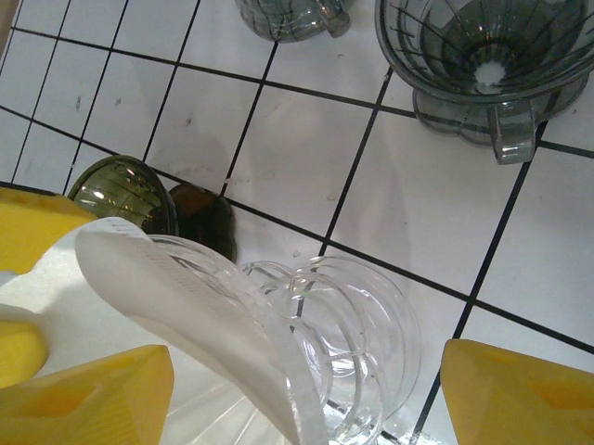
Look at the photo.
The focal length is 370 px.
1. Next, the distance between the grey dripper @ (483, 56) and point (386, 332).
183 mm
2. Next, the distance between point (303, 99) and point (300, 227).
98 mm
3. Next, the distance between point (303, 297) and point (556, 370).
198 mm
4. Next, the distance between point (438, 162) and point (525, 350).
121 mm
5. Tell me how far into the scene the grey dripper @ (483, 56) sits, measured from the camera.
224 mm
